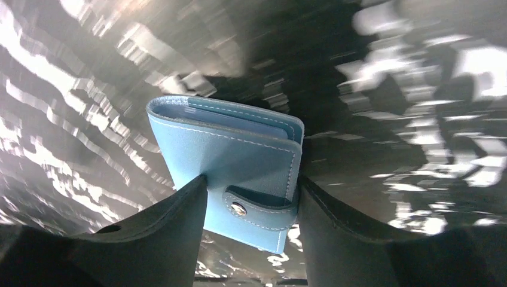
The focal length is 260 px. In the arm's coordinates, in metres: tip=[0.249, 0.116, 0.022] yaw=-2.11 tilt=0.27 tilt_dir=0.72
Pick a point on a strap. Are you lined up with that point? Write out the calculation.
Strap: pixel (256, 207)
Spot straight below the gripper: (250, 179)
Offset right in the picture ≈ 0.008 m
Offset up in the picture ≈ 0.001 m
Picture right, in the arm's axes = (cos(yaw), sin(yaw)) = (cos(-2.11), sin(-2.11)) = (-0.513, -0.858)
Picture up, in the arm's axes = (-sin(yaw), cos(yaw)) = (0.858, -0.513)
Move = offset right × picture right + offset up × picture up = 0.008 × (-0.513, -0.858) + 0.001 × (0.858, -0.513) = (-0.003, -0.007) m
New position = tip + move = (0.249, 0.116) + (-0.003, -0.007) = (0.246, 0.109) m
Distance to move = √((-0.003)² + (-0.007)²) = 0.008 m
Lined up (within 0.02 m)? 0.008 < 0.02, so yes
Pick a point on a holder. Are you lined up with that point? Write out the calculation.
Holder: pixel (220, 143)
Spot straight below the gripper: (250, 179)
Offset right in the picture ≈ -0.011 m
Offset up in the picture ≈ 0.036 m
Picture right, in the arm's axes = (cos(yaw), sin(yaw)) = (cos(-2.11), sin(-2.11)) = (-0.513, -0.858)
Picture up, in the arm's axes = (-sin(yaw), cos(yaw)) = (0.858, -0.513)
Move = offset right × picture right + offset up × picture up = -0.011 × (-0.513, -0.858) + 0.036 × (0.858, -0.513) = (0.037, -0.009) m
New position = tip + move = (0.249, 0.116) + (0.037, -0.009) = (0.286, 0.107) m
Distance to move = √(0.037² + (-0.009)²) = 0.038 m
Lined up (within 0.02 m)? 0.038 ≥ 0.02, so no
